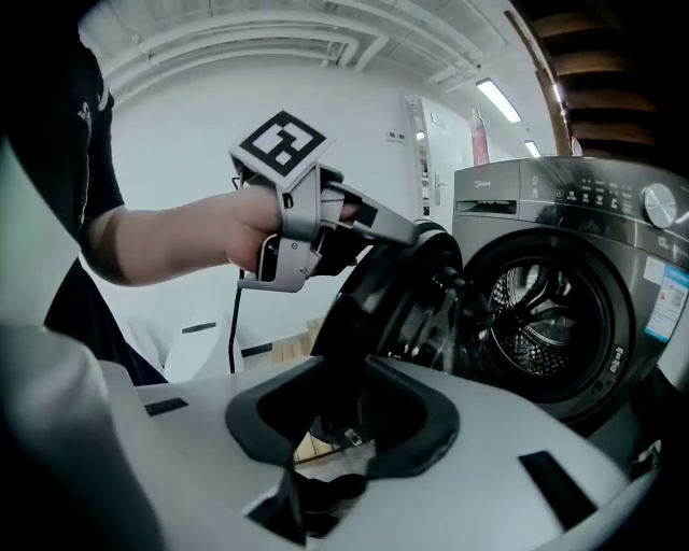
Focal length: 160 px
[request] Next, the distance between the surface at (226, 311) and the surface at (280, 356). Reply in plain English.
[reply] Straight-line distance, the surface at (226, 311) to the surface at (280, 356): 56.1 cm.
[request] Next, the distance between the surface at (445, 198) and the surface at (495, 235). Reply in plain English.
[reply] Straight-line distance, the surface at (445, 198) to the surface at (495, 235): 159.5 cm.
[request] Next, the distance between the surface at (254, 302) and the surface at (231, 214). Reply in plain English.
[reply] Straight-line distance, the surface at (254, 302) to the surface at (231, 214): 128.6 cm.
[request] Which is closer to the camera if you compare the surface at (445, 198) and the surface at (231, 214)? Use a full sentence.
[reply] Weighing the surface at (445, 198) against the surface at (231, 214) for camera distance, the nearer is the surface at (231, 214).
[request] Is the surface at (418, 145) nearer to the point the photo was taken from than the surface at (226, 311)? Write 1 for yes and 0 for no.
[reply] 0
